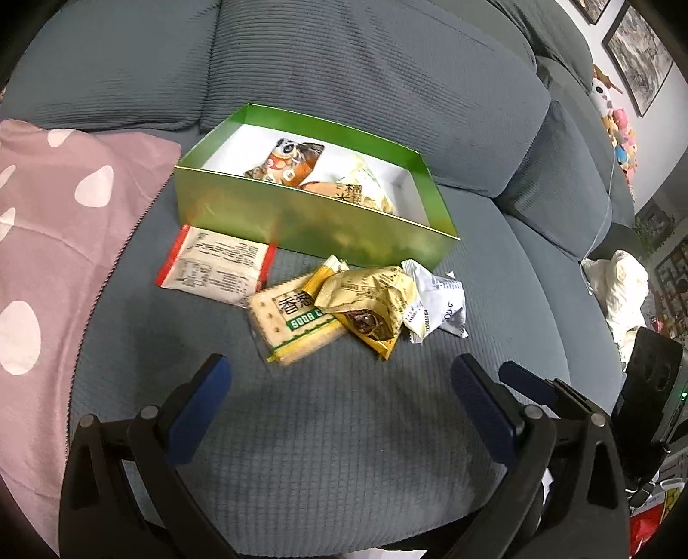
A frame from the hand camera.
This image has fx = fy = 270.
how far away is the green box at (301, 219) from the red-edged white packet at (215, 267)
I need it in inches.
Around 3.3in

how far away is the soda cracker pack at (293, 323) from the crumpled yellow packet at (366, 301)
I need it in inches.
Around 2.2in

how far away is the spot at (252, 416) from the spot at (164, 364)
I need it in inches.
Around 3.0in

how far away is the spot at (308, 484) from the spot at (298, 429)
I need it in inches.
Around 1.6in

